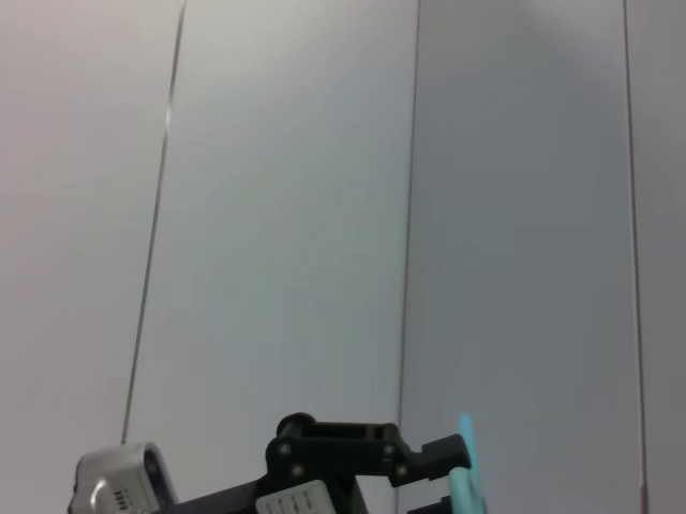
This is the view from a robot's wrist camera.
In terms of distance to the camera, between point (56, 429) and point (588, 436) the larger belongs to point (56, 429).
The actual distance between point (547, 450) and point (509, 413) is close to 7 cm.
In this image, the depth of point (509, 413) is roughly 70 cm.
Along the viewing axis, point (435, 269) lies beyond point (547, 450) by 24 cm.
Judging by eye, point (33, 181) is 71 cm from the camera.
